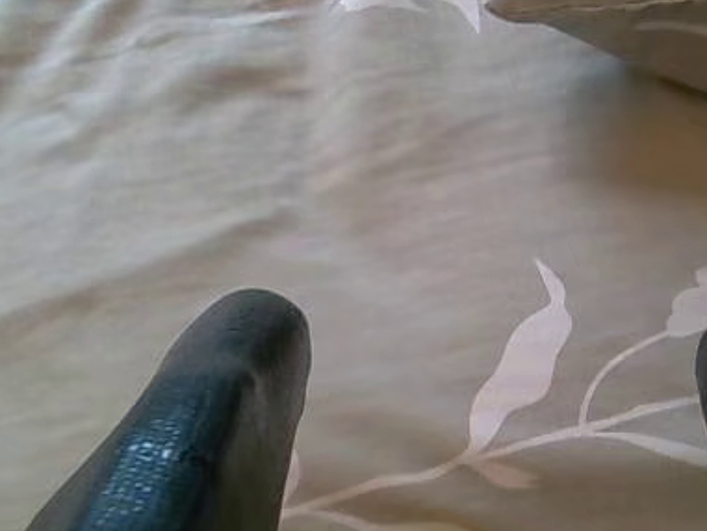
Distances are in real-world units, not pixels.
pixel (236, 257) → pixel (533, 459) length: 13.2 cm
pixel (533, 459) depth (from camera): 24.1 cm
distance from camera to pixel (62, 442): 27.1 cm
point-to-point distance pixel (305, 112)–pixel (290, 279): 7.3 cm
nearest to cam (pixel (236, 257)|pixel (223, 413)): pixel (223, 413)
